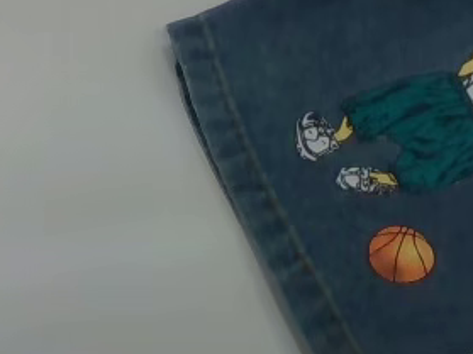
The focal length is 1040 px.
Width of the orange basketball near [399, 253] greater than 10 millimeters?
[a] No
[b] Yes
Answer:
[b]
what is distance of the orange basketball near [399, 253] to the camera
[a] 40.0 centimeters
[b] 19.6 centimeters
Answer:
[a]
